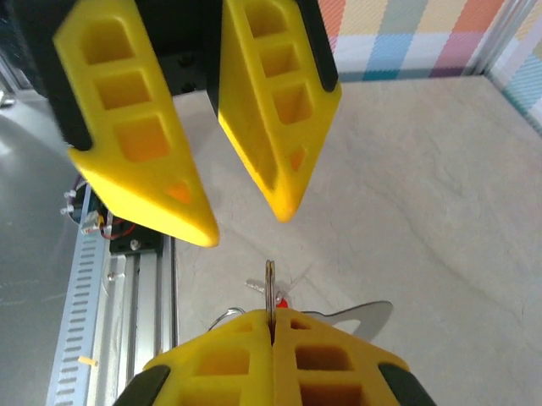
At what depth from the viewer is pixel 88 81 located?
74 millimetres

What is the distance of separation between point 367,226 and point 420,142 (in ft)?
0.760

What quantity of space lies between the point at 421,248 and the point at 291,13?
46.8 centimetres

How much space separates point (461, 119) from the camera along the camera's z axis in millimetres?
667

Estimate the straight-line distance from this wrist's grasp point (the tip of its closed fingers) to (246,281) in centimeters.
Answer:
35.7

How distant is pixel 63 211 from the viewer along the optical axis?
484 mm

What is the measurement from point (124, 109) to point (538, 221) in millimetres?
651

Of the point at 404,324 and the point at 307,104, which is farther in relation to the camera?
the point at 404,324

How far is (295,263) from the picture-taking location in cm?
46.2

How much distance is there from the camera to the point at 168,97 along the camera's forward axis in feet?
0.261

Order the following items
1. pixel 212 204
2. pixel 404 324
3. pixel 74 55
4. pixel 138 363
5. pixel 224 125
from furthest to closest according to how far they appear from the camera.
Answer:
pixel 212 204 → pixel 404 324 → pixel 138 363 → pixel 224 125 → pixel 74 55

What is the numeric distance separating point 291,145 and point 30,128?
65.9 centimetres

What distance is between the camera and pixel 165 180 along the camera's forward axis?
0.078m

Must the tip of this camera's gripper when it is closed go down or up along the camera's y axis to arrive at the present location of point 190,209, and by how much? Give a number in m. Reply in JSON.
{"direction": "up", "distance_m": 0.034}

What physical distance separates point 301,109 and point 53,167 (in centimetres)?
56.6

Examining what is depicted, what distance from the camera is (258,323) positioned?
0.268 feet

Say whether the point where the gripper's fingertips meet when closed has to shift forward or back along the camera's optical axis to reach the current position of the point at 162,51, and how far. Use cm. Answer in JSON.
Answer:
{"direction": "forward", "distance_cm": 2.7}

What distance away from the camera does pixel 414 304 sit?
0.436m

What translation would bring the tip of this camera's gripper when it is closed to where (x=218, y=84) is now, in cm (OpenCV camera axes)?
(-2.0, -8.1, 3.5)

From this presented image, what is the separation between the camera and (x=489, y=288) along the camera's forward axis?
45.4 cm

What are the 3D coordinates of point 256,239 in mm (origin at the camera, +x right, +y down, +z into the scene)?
(-16, 51, 480)

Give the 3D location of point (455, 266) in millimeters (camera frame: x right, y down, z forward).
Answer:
(269, 90, 472)

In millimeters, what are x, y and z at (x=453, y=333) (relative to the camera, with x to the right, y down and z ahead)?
(235, 164, 416)

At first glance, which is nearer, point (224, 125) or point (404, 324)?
point (224, 125)

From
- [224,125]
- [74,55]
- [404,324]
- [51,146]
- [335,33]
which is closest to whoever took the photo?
[74,55]

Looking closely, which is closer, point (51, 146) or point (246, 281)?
point (246, 281)

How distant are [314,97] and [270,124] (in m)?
0.015
